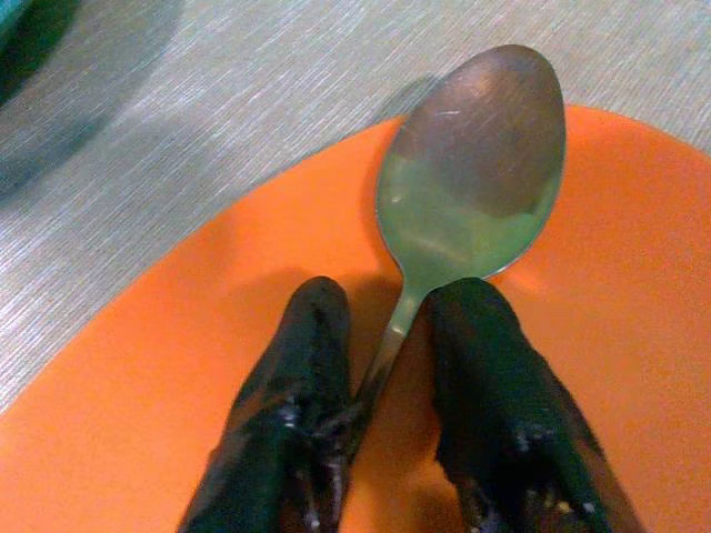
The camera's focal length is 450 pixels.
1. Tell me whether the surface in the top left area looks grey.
Yes, the surface there looks grey.
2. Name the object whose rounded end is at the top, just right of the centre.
A metal spoon
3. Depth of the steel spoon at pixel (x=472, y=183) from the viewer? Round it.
~11 centimeters
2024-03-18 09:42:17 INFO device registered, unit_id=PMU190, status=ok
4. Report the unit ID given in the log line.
The unit ID is PMU190.
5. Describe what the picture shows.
Two dark gripper fingers are positioned around the handle of a metal spoon resting on a round orange plate, on a grey streaked surface.
